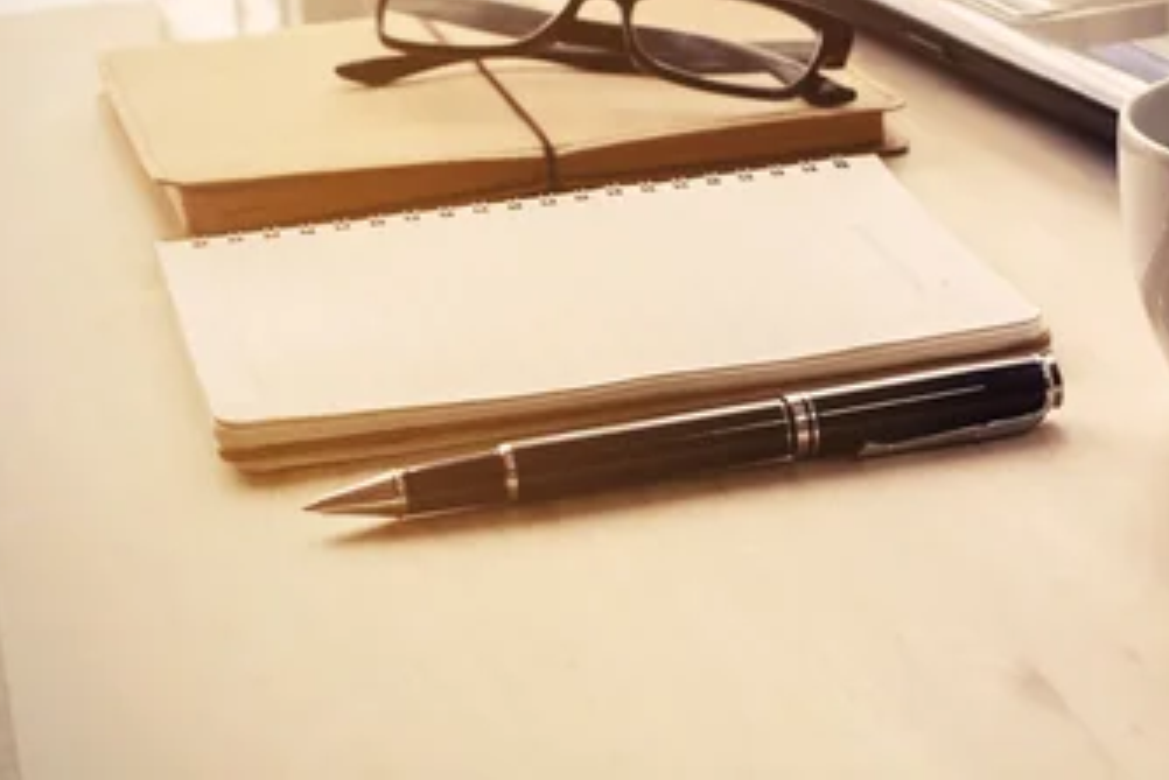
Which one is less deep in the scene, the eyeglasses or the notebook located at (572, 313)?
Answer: The notebook.
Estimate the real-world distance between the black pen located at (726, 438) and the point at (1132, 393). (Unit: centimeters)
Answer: 8.7 centimeters.
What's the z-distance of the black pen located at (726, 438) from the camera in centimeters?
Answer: 68.5 centimeters.
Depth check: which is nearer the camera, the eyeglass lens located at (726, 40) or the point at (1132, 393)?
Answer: The point at (1132, 393).
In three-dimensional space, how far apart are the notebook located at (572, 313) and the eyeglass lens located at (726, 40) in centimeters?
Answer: 16.4 centimeters.
